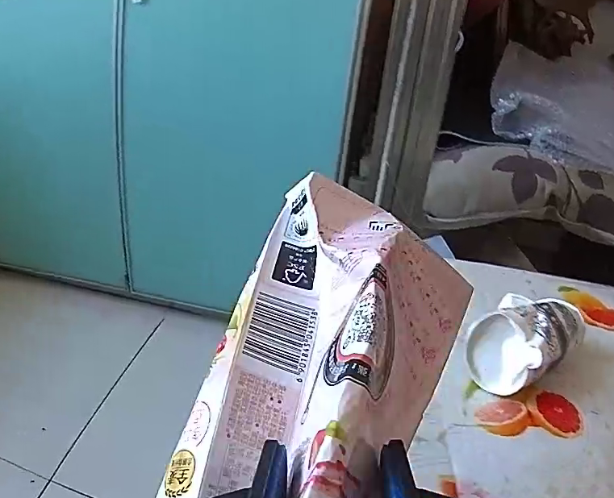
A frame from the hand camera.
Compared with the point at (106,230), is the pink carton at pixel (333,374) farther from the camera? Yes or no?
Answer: No
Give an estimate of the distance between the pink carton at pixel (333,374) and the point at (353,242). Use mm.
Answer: 55 mm
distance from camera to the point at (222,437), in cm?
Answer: 11.7 cm
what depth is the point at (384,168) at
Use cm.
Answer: 55.1 cm
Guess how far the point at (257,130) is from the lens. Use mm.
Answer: 813 mm
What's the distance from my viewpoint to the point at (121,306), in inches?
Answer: 41.2 in
